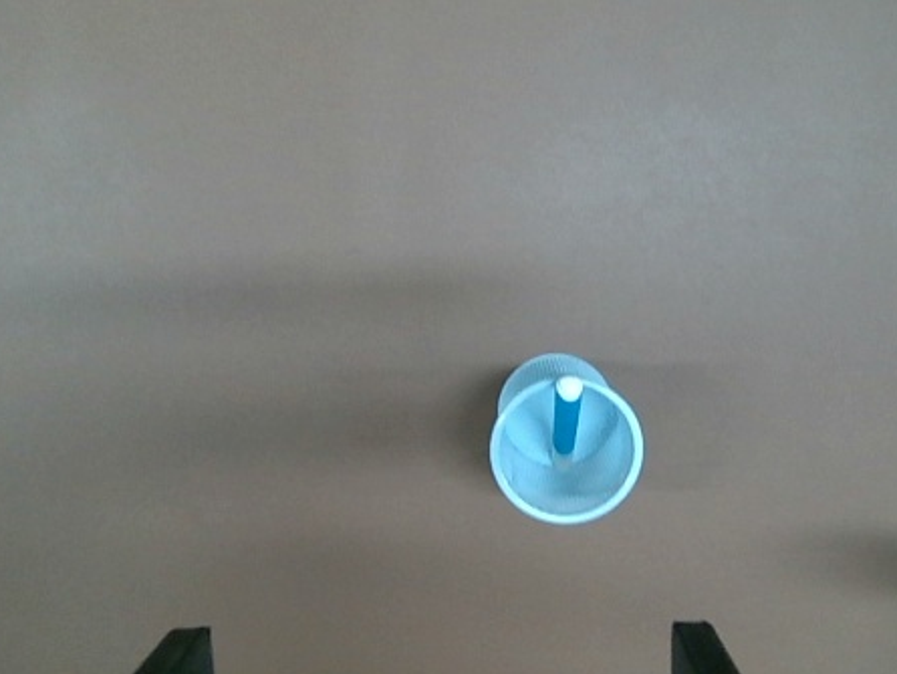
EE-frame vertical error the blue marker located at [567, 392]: 7 mm up
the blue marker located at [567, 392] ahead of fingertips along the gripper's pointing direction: 279 mm
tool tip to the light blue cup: 352 mm
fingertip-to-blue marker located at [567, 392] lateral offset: 54 mm right
